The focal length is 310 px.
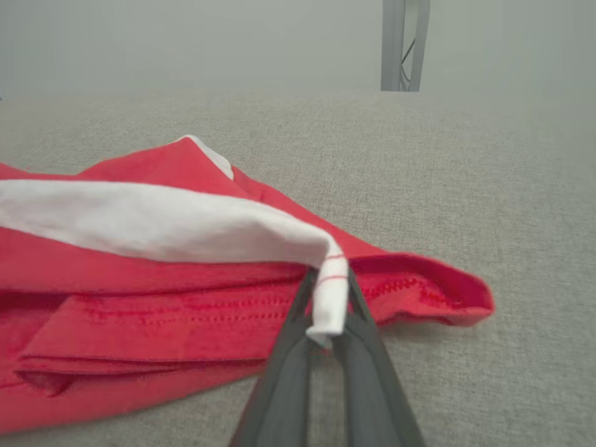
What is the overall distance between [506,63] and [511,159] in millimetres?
427

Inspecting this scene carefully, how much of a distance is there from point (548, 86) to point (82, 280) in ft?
2.183

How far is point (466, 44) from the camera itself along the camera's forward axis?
1.610ft

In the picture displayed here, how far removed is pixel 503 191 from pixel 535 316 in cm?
8.0

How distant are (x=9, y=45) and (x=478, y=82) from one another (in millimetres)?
994

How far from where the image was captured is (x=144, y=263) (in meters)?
0.115

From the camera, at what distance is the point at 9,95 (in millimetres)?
836

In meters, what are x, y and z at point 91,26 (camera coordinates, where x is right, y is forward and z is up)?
(-0.410, 0.656, 0.392)

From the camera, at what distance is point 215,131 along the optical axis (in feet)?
0.844

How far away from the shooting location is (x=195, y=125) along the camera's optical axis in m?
0.272

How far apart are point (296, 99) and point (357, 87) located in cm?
34.5

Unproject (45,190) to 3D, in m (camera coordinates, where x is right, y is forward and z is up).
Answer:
(-0.095, 0.122, 0.012)

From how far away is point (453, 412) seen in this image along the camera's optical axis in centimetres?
9.3

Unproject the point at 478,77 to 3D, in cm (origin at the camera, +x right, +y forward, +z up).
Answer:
(30.9, 51.6, 25.1)

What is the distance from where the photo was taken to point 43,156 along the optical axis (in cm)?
26.9

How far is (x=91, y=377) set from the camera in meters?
0.108

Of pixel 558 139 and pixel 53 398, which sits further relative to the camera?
pixel 558 139

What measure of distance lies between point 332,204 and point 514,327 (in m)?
0.105

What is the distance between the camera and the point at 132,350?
102 millimetres

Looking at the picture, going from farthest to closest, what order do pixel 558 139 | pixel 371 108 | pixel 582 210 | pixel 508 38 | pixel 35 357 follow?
pixel 508 38 > pixel 371 108 > pixel 558 139 > pixel 582 210 > pixel 35 357

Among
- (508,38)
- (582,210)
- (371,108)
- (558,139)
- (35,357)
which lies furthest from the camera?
(508,38)

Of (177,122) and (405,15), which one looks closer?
(177,122)

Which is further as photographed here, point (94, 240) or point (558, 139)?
point (558, 139)
